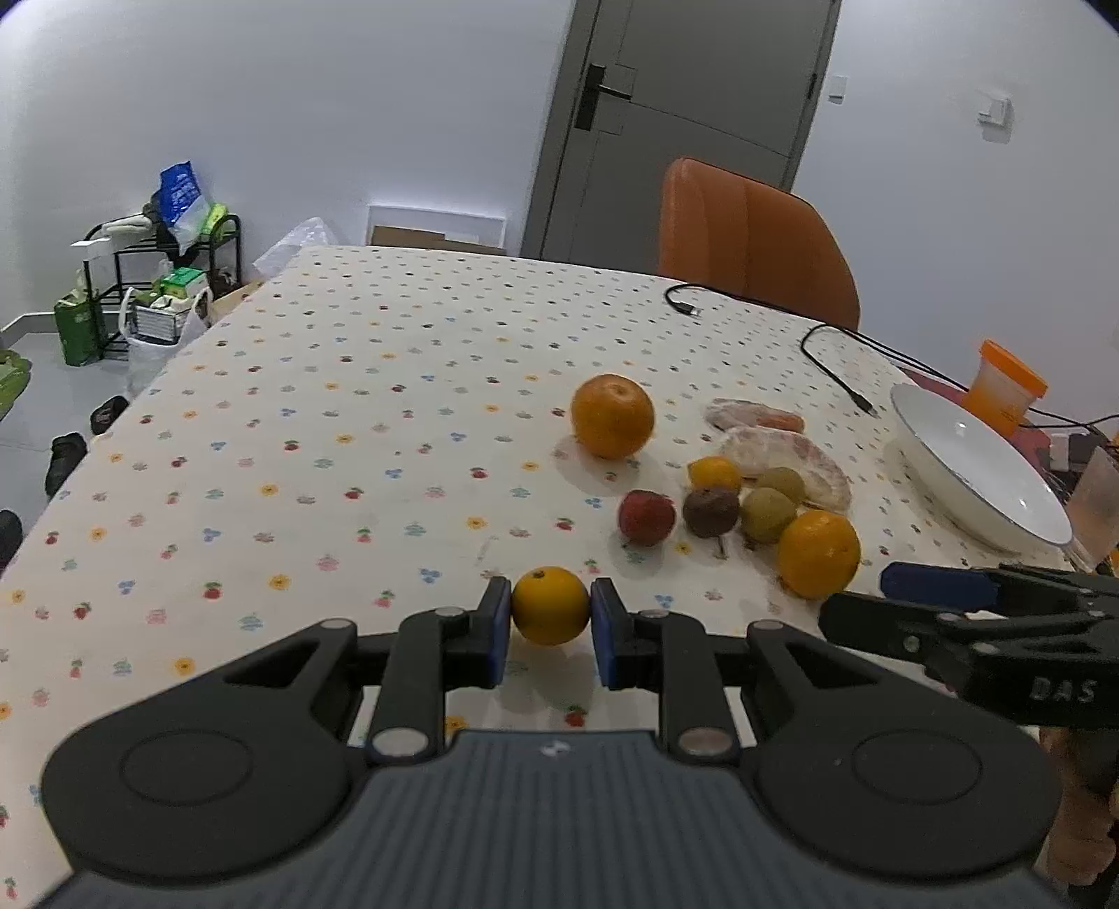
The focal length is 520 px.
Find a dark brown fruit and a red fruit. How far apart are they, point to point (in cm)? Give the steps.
Dark brown fruit: pixel (708, 509), depth ≈ 22.1 cm
Red fruit: pixel (647, 516), depth ≈ 20.7 cm
Offset in the image plane ≈ 3.0 cm
Depth offset = 22.1 − 20.7 = 1.4 cm
Straight-line distance = √(offset in the image plane² + depth offset²) = √(3.0² + 1.4²) = 3.3 cm
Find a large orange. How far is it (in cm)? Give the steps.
Pixel: (612, 408)
Edge pixels: (581, 385), (642, 446)
Size in pixels = √((642 − 581)² + (446 − 385)²) = 86 px
Actual size ≈ 4.2 cm
Distance from the camera = focal length × actual size ÷ size in pixels = 520 × 4.2 ÷ 86 = 25.4 cm
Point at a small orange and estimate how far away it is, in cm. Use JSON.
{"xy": [817, 547], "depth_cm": 19.5}
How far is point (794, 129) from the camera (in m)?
1.407
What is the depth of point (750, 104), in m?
1.359
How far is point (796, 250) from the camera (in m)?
0.750
